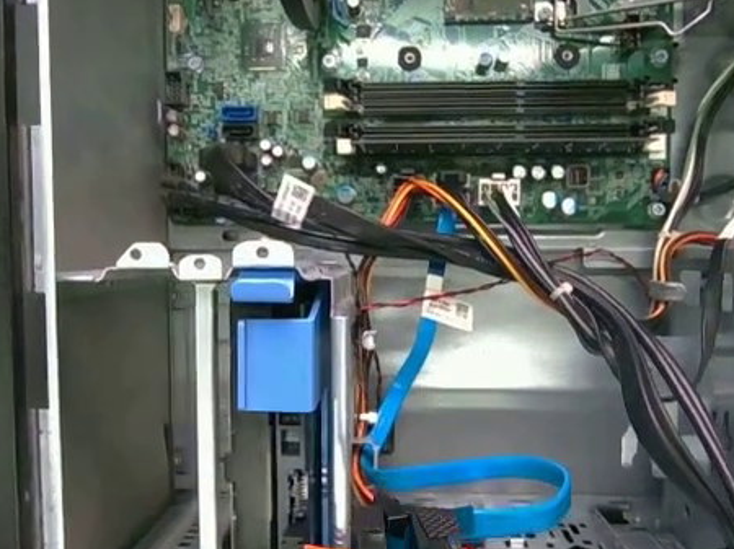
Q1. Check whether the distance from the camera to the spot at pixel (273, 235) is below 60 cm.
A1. Yep

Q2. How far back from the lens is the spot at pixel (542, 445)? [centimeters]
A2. 33.7 cm

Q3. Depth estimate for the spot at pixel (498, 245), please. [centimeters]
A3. 26.3 cm

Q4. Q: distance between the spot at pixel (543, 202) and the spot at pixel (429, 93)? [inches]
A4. 3.0 in

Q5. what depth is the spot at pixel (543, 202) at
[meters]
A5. 0.307 m

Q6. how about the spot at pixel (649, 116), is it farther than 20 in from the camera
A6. Nope

